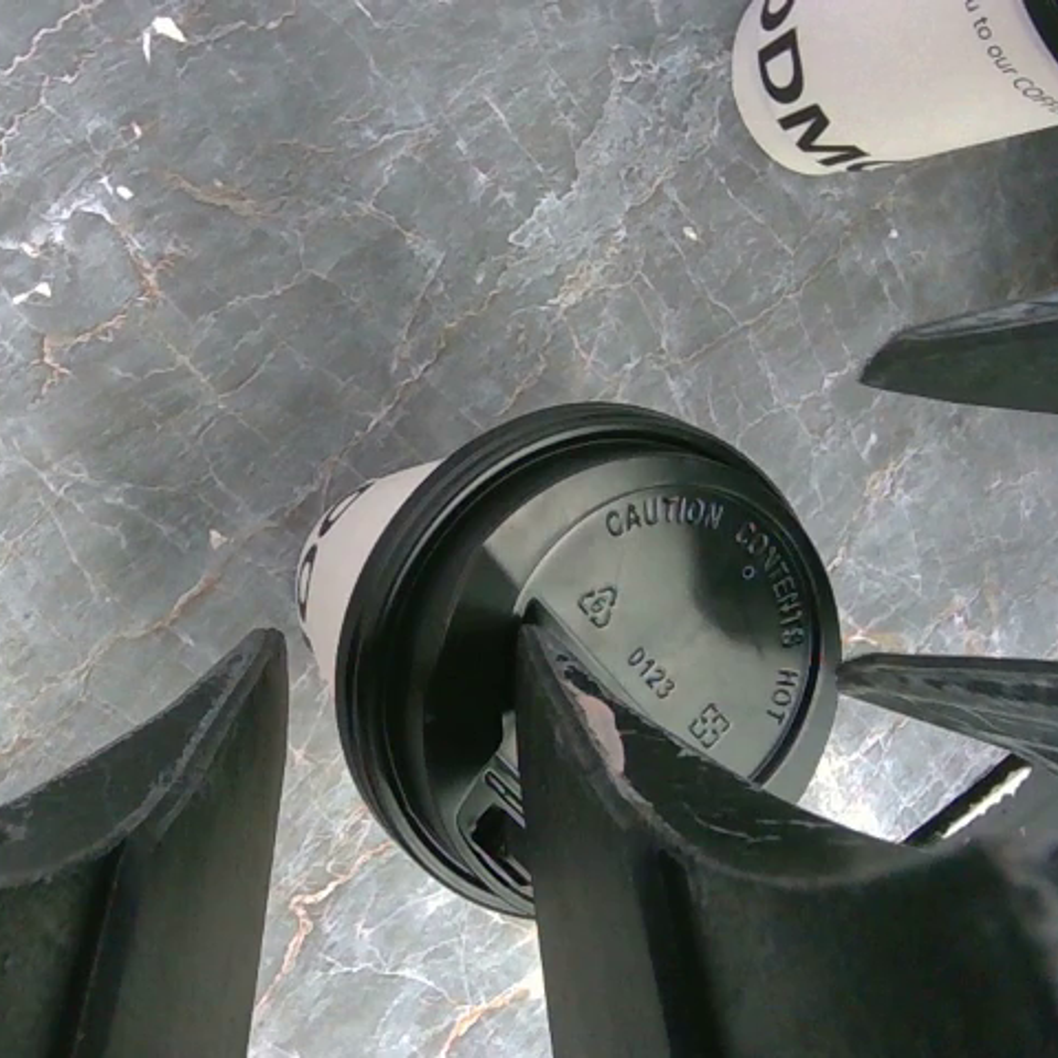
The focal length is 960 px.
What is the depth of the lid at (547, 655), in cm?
16.0
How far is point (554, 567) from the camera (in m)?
0.146
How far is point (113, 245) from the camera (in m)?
0.236
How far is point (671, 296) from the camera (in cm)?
28.8
